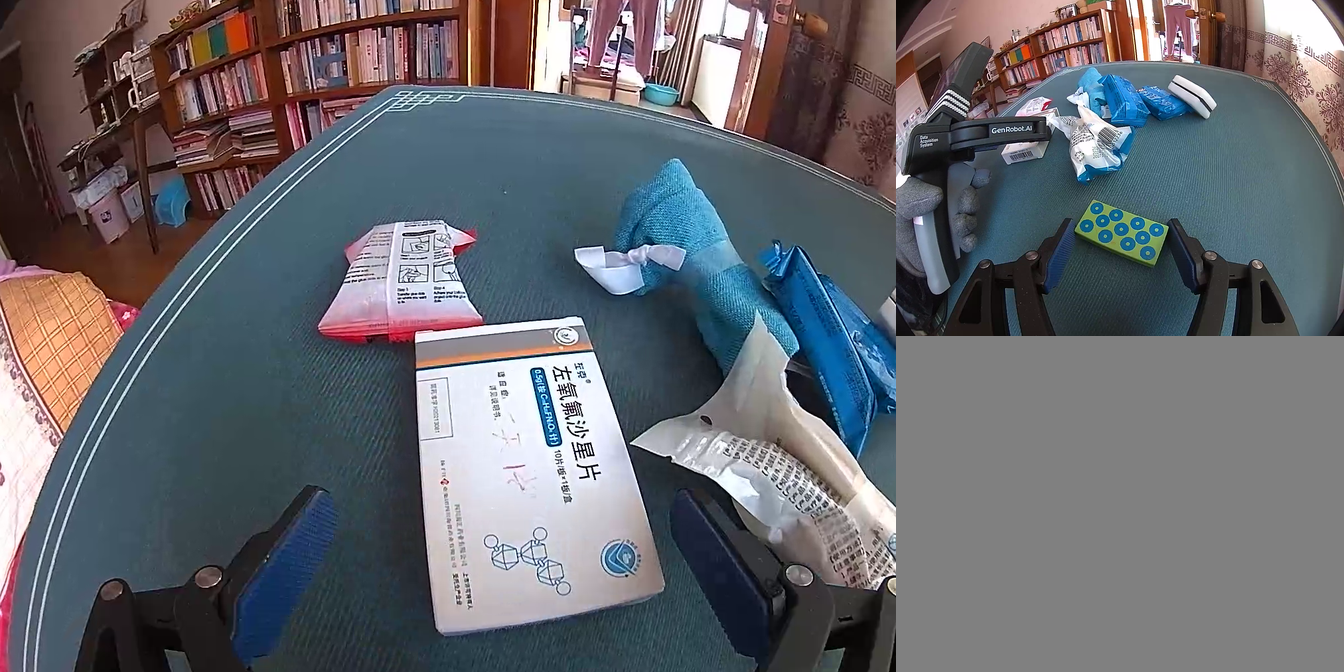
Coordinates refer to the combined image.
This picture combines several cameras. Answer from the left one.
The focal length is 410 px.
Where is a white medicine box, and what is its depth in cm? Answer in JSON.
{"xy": [537, 474], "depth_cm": 11.4}
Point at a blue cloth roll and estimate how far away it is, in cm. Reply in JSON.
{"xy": [695, 261], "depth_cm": 15.2}
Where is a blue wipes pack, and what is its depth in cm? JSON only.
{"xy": [834, 342], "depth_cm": 12.2}
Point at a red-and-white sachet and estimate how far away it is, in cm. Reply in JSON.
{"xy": [400, 284], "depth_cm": 15.3}
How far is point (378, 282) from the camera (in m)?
0.152
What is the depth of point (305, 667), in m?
0.091
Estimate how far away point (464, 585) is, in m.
0.095
